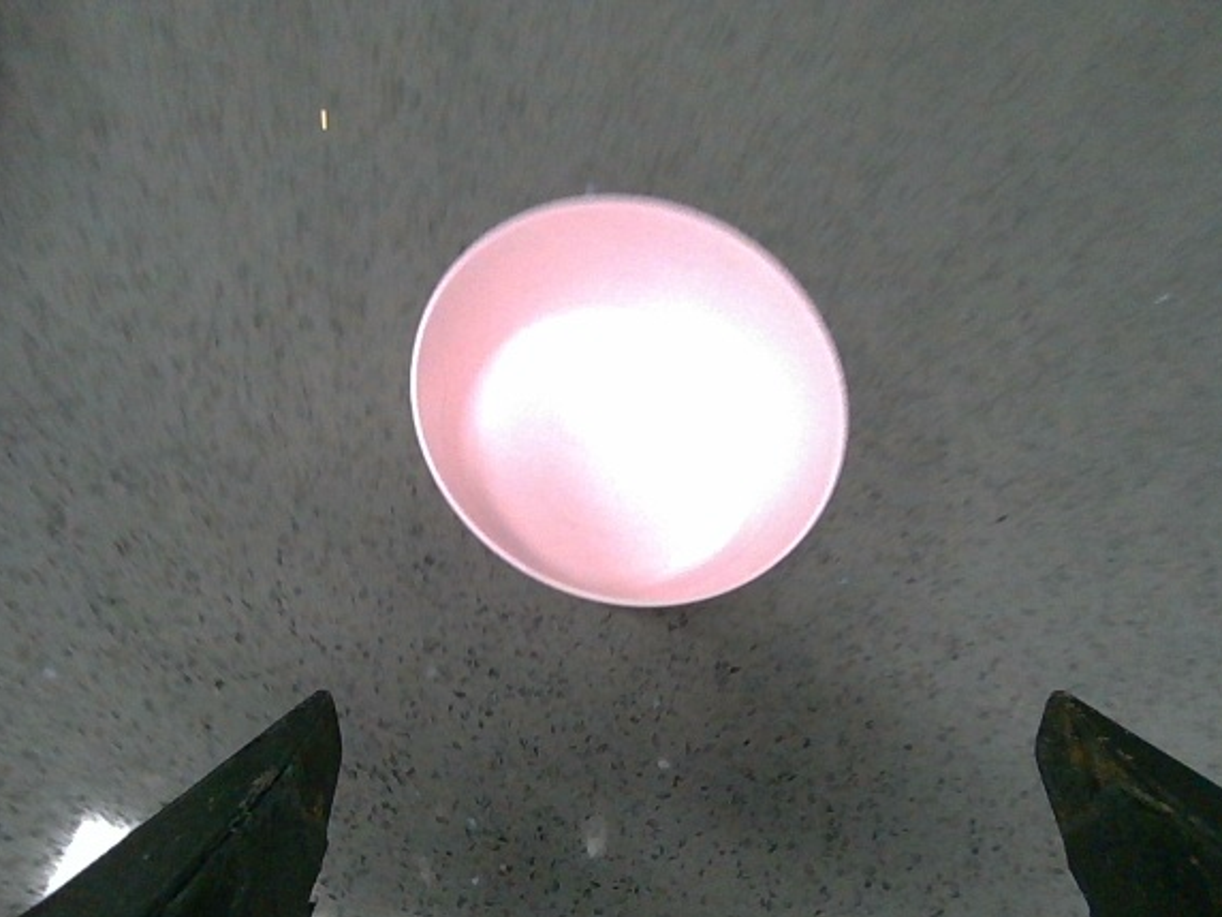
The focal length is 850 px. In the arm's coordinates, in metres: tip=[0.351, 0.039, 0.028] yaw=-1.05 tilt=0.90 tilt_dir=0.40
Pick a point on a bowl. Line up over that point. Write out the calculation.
Bowl: at (633, 405)
Spot straight below the gripper: (542, 788)
Offset right in the picture ≈ 0.023 m
Offset up in the picture ≈ 0.117 m
Picture right, in the arm's axes = (cos(yaw), sin(yaw)) = (cos(-1.05), sin(-1.05)) = (0.498, -0.867)
Picture up, in the arm's axes = (-sin(yaw), cos(yaw)) = (0.867, 0.498)
Move = offset right * picture right + offset up * picture up = 0.023 * (0.498, -0.867) + 0.117 * (0.867, 0.498) = (0.113, 0.038) m
Target = tip + move = (0.351, 0.039) + (0.113, 0.038) = (0.464, 0.077) m
Length of the move = sqrt(0.113^2 + 0.038^2) = 0.119 m
Lined up already (within 0.02 m)? 0.119 >= 0.02, so no
